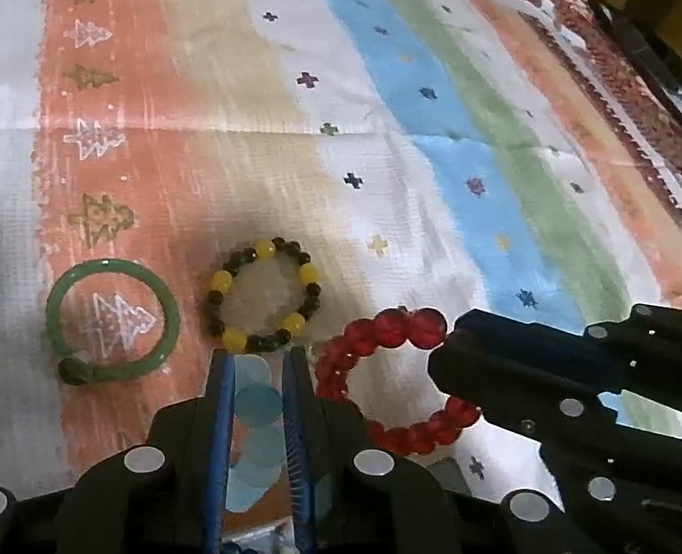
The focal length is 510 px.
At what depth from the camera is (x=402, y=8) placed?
2.023ft

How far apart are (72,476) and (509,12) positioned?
980 millimetres

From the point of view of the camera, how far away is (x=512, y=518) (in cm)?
6.9

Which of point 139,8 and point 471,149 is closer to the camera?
point 139,8

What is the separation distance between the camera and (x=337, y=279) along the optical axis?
1.114 ft

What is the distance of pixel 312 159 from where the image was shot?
38.6 cm

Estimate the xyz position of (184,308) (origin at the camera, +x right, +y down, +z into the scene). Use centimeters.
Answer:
(-8.9, 1.9, 27.9)

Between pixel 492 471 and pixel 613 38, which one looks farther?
pixel 613 38

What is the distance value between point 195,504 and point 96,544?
1.9cm

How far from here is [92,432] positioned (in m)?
0.22

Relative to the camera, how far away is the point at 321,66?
460mm

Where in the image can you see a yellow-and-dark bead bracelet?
[263, 295]

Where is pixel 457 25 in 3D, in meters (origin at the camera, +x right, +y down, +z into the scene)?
(0.183, -0.363, 0.669)

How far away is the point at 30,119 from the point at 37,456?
22.8 cm

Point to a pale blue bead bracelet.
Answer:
(259,440)

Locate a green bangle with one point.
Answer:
(111, 329)

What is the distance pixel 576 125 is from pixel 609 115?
190 millimetres

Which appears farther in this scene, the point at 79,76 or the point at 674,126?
the point at 674,126

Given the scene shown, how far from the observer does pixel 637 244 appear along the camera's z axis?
576mm

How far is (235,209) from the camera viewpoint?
331 mm
